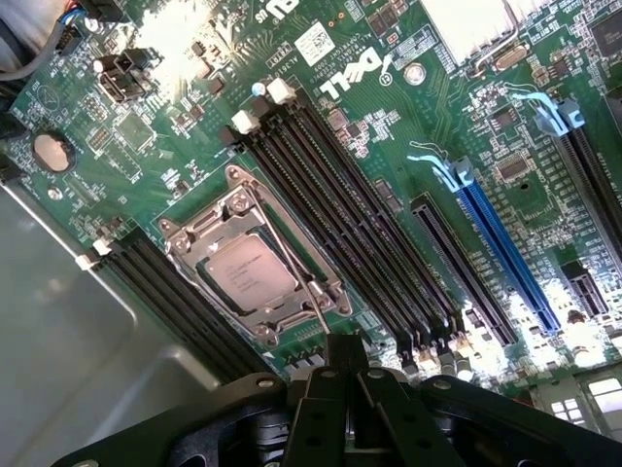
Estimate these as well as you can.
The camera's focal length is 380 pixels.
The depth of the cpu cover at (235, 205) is 188mm.
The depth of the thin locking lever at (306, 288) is 200mm.
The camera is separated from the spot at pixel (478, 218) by 160mm.
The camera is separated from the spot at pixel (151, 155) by 193mm.
